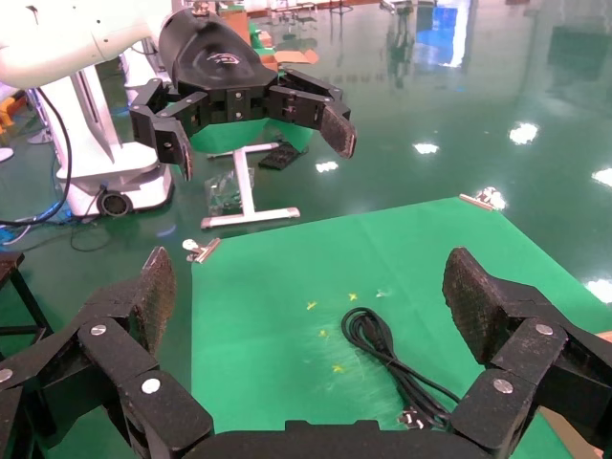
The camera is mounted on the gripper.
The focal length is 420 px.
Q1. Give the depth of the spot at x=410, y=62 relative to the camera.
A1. Looks like 12.6 ft.

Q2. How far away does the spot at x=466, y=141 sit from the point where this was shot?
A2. Roughly 8.7 ft.

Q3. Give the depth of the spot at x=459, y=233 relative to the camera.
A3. I'd say 2.6 ft.

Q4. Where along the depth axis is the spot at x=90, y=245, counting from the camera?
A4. 7.0 ft, roughly.

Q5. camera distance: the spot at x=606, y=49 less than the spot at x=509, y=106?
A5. no

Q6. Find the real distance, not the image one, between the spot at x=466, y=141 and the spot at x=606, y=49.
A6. roughly 7.4 ft

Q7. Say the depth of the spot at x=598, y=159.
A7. 8.0 ft from the camera.

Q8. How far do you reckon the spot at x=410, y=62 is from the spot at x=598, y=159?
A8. Around 6.3 ft.

